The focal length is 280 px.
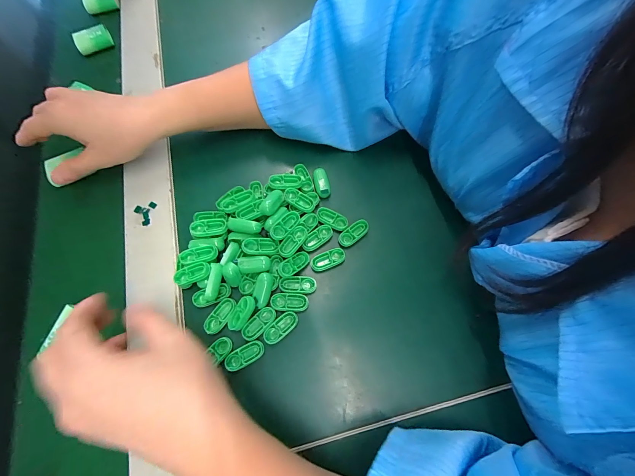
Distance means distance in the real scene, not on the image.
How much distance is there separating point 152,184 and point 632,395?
15.35 inches

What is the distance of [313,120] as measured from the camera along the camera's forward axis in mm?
287

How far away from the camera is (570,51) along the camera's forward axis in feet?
0.493

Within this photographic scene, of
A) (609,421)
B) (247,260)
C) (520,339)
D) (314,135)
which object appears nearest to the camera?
(609,421)

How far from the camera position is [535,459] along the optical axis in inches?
6.76

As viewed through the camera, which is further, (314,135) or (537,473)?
(314,135)

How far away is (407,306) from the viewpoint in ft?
1.064

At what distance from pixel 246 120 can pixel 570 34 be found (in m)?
0.265

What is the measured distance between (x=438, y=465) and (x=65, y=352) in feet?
0.755

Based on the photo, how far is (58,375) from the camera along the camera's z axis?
15.3 cm

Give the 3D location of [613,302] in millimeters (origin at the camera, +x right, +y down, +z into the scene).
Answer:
(155, 34, 147)

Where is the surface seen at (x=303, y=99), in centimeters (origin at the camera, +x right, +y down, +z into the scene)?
(-1.3, -13.5, 27.2)

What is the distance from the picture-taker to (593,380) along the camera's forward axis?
143 millimetres

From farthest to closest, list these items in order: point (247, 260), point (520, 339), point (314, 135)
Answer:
point (314, 135)
point (247, 260)
point (520, 339)

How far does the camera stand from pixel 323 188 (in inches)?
11.61

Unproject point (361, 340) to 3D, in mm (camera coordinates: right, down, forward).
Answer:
(52, 121, 329)

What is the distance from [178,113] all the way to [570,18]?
0.971 ft

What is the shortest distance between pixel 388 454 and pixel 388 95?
10.87 inches

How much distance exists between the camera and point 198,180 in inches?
12.89

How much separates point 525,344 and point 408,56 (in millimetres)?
235

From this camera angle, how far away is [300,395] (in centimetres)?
29.9

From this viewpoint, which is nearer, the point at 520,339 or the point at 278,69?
the point at 520,339

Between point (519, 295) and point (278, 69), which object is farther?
point (278, 69)
